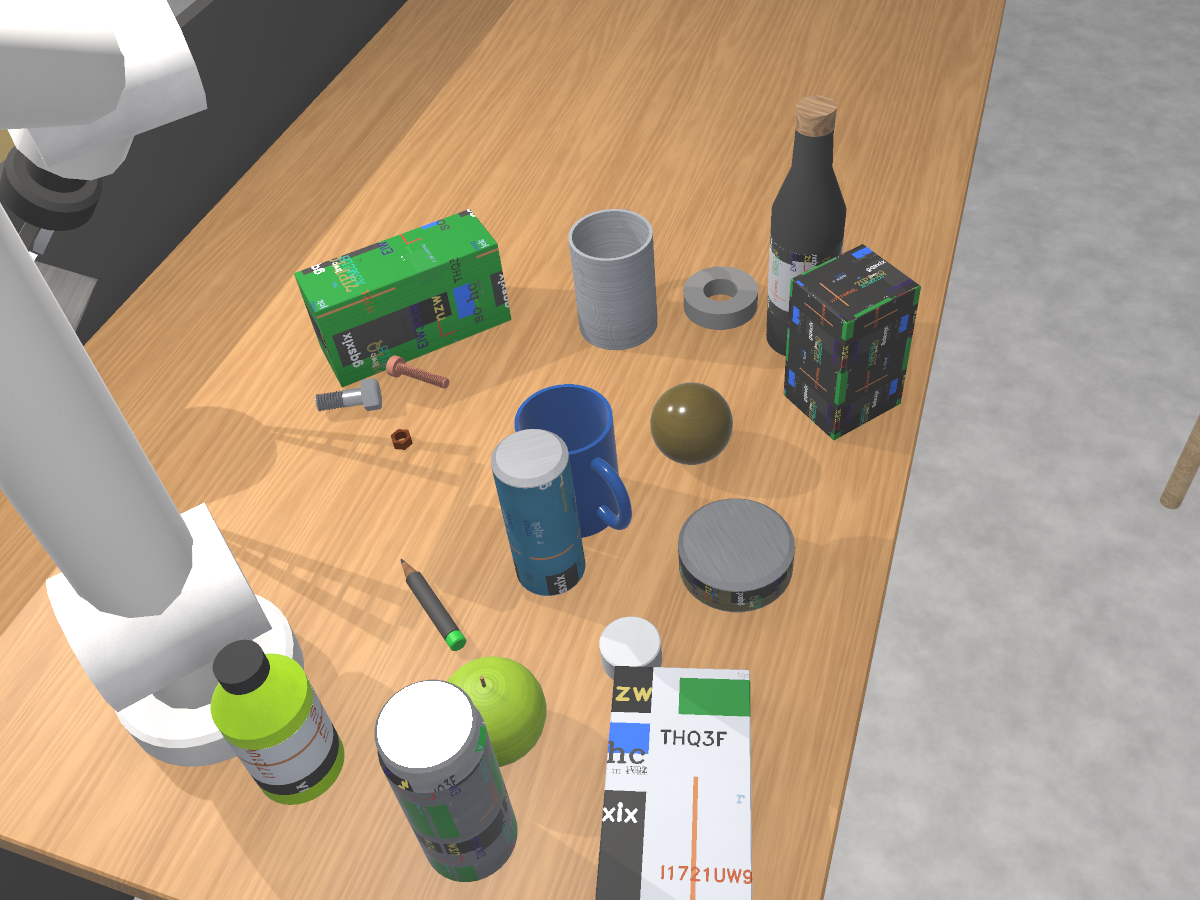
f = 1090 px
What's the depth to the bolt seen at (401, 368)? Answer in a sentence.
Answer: The camera is separated from the bolt seen at (401, 368) by 98.1 cm.
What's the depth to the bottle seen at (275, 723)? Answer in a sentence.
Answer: The camera is separated from the bottle seen at (275, 723) by 65.5 cm.
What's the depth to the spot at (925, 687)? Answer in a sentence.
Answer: The camera is separated from the spot at (925, 687) by 140.9 cm.
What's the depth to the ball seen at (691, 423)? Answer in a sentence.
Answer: The camera is separated from the ball seen at (691, 423) by 84.4 cm.
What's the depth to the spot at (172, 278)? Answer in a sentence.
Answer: The camera is separated from the spot at (172, 278) by 112.1 cm.
